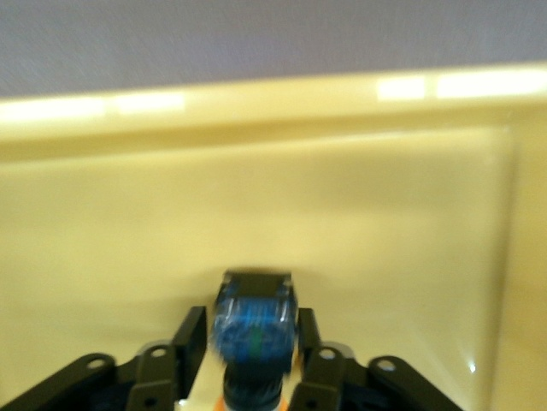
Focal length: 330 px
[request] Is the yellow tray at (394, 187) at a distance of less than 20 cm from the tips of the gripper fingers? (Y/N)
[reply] Y
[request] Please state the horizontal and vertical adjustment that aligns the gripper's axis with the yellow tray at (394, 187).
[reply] right 7.0 cm, up 6.9 cm
